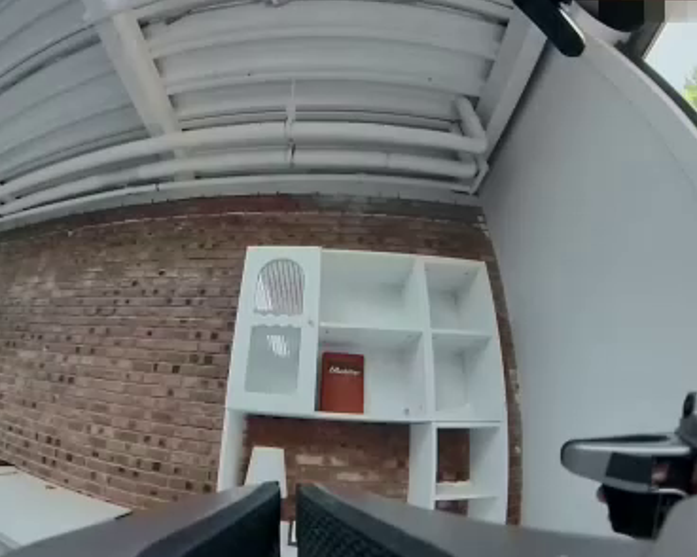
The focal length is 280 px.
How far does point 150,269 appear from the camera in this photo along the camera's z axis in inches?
55.99

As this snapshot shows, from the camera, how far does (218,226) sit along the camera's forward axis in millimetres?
1614

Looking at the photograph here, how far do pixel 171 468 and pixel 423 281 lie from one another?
137.3cm

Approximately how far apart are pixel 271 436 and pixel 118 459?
78.7 centimetres

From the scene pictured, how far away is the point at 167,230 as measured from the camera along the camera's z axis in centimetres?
157.8

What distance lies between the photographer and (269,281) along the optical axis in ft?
3.552

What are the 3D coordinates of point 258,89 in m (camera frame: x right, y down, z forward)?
(-0.482, -1.155, 1.578)

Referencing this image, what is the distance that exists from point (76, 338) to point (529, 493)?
2.537 m

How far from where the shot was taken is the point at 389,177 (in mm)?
1697

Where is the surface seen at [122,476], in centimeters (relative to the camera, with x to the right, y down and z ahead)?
(-102.9, 89.1, 85.0)

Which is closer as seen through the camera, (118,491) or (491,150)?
(118,491)

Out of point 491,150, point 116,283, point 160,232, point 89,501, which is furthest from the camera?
point 491,150

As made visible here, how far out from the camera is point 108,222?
1.588 meters

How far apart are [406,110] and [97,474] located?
2.679m

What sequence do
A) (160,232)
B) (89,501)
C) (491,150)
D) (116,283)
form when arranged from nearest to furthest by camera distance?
(89,501) < (116,283) < (160,232) < (491,150)

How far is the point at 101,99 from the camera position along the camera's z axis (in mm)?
1336

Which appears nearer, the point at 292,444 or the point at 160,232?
the point at 292,444

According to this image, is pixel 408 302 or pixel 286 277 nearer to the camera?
pixel 286 277

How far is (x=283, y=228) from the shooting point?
64.55 inches

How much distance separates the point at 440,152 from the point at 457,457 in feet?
5.544

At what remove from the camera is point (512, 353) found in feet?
4.680

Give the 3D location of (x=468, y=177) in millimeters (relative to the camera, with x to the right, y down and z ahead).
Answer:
(682, -580, 1630)

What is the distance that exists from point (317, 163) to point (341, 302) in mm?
769
